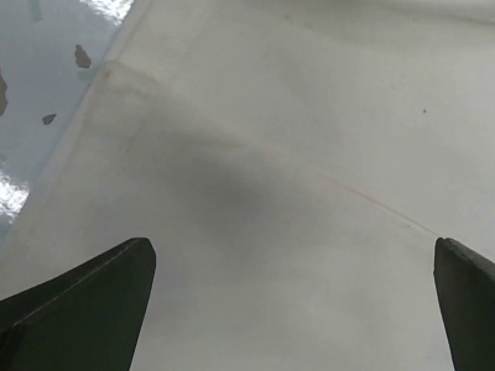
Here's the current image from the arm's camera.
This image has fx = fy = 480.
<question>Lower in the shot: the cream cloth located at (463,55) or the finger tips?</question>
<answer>the finger tips</answer>
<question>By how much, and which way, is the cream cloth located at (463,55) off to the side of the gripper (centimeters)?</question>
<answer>right: 7.8 cm</answer>
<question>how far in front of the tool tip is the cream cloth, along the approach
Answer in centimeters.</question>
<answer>11.1 cm</answer>
